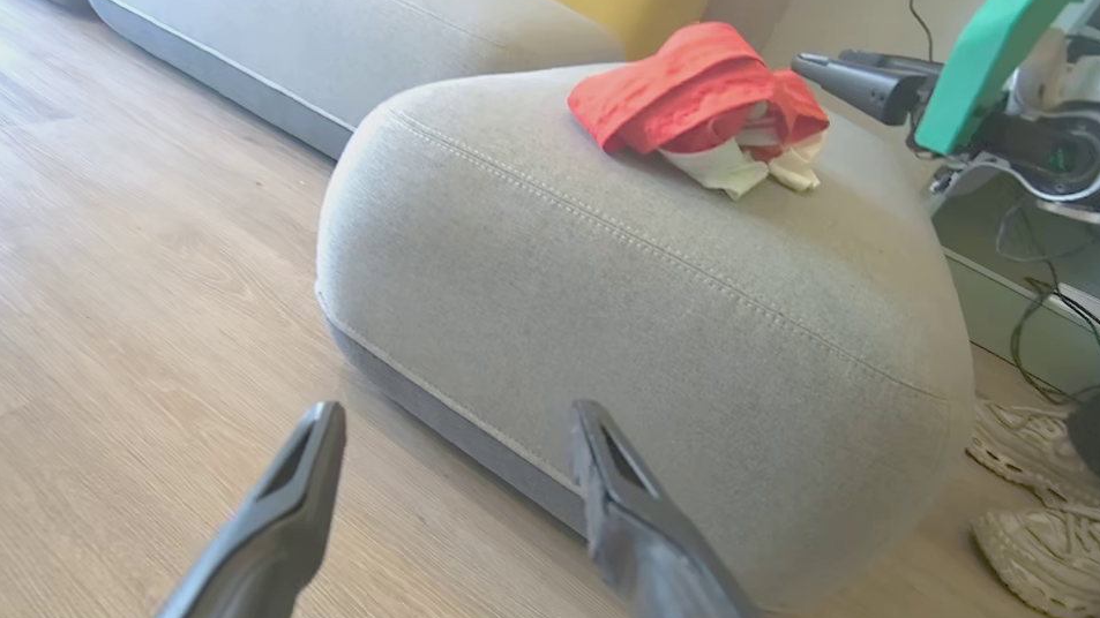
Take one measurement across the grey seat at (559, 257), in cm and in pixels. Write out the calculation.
Physical size ≈ 54.2 cm
Opposite edges: (338, 163), (970, 433)
Apparent size = √((970 − 338)² + (433 − 163)²) = 687 px
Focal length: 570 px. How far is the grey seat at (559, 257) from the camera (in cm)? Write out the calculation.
Distance = focal length × physical size / apparent size = 570 × 54.2 / 687 = 45.0 cm
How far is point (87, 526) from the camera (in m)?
0.483
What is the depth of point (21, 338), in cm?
61.0
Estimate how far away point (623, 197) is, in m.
0.434
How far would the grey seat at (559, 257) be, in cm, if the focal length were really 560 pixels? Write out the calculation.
Distance = focal length × physical size / apparent size = 560 × 54.2 / 687 = 44.2 cm
